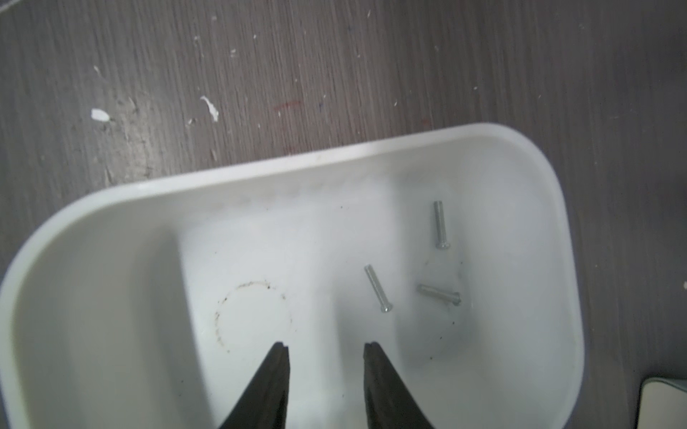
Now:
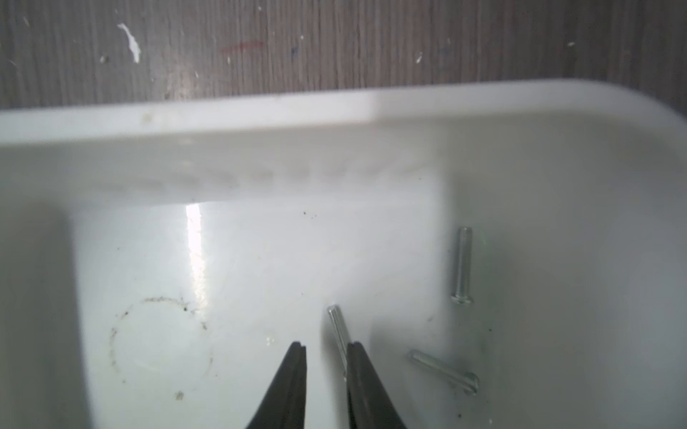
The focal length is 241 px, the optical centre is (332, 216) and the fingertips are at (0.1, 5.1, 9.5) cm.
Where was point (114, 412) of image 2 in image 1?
[223, 376]
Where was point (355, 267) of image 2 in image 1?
[376, 237]
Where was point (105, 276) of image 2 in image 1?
[207, 275]
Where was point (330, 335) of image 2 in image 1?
[368, 285]
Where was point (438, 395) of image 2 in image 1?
[438, 311]
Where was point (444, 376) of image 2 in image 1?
[441, 296]
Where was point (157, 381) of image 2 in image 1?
[253, 345]
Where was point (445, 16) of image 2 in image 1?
[406, 77]
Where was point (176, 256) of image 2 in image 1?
[257, 251]
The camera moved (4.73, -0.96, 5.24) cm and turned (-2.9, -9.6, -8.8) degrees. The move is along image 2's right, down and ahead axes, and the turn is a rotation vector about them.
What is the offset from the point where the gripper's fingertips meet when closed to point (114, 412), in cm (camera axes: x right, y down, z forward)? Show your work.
Same point in image 1: (223, 376)
Lens distortion: small
With the camera's turn undone = (223, 376) rotated by (2.9, 9.6, 8.8) degrees = (251, 336)
Shift in x = 251 - 114 = 137 px
Pixels from centre = 251 - 332 = -81 px
Depth = (focal length * move right - pixels from centre * move ahead) / shift = (241 * 4.73 - (-81) * 5.24) / 137 = (1139.93 - (-424.44)) / 137 = 1564.37 / 137 = 11.4 cm
Right of the camera ≈ -10.3 cm
Down from the camera ≈ 8.7 cm
Offset = (right, down, depth) - fingertips = (-10.3, 8.7, 11.4) - (0.1, 5.1, 9.5) = (-10.4, 3.6, 1.9) cm
Between the fingers? no
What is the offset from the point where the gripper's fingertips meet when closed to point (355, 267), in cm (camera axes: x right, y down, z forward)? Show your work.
Same point in image 1: (376, 237)
Lens distortion: small
With the camera's turn undone = (376, 237) rotated by (2.9, 9.6, 8.8) degrees = (416, 235)
Shift in x = 416 - 355 = 61 px
Pixels from centre = 416 - 332 = 84 px
Depth = (focal length * move right - pixels from centre * move ahead) / shift = (241 * 4.73 - 84 * 5.24) / 61 = (1139.93 - 440.16) / 61 = 699.77 / 61 = 11.5 cm
Right of the camera = (x - centre x) * depth / focal length = (355 - 332) * 11.5 / 241 = 1.1 cm
Down from the camera = (y - centre y) * depth / focal length = (267 - 216) * 11.5 / 241 = 2.4 cm
Offset = (right, down, depth) - fingertips = (1.1, 2.4, 11.5) - (0.1, 5.1, 9.5) = (1.0, -2.7, 2.0) cm
Between the fingers? no
